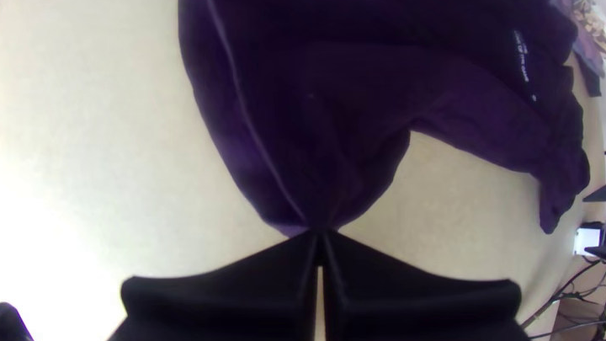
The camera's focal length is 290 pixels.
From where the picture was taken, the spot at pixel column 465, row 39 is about 10.5 inches away.
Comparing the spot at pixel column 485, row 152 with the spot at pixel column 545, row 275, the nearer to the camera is the spot at pixel column 485, row 152.
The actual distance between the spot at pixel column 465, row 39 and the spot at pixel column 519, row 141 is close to 5.5 inches.
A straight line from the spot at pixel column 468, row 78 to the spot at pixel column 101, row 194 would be 13.2 inches long.
